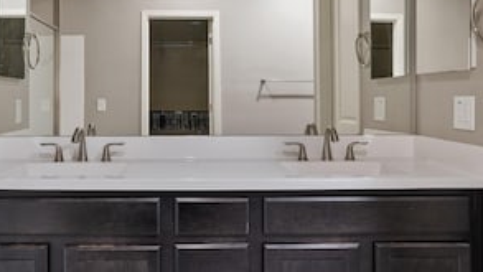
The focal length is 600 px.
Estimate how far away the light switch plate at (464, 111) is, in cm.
216.4
